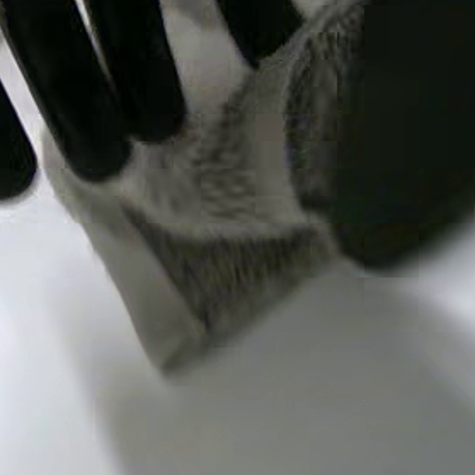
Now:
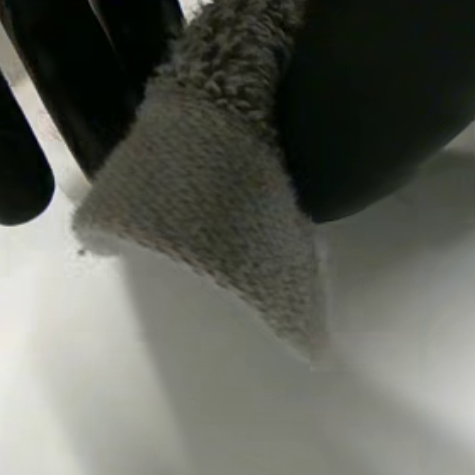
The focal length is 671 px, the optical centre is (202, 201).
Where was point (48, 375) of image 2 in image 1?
out of view
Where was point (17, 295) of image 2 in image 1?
out of view
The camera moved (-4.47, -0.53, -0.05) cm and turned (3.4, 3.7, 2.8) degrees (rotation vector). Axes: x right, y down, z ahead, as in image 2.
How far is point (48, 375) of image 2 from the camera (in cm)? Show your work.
Match in image 1: out of view, so can't triangulate
Depth by eye ~ 27.5 cm
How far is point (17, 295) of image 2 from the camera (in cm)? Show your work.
Match in image 1: out of view, so can't triangulate
Depth by eye ~ 33.9 cm
